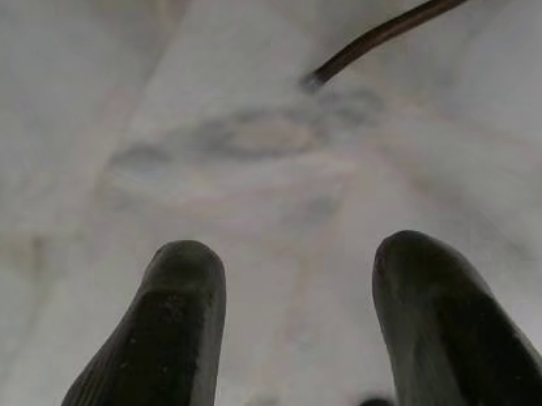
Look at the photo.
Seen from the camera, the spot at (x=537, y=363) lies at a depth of 3 inches.
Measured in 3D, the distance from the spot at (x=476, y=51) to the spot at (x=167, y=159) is 19 inches.
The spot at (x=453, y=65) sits 32 inches from the camera.
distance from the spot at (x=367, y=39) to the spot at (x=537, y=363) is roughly 27 inches
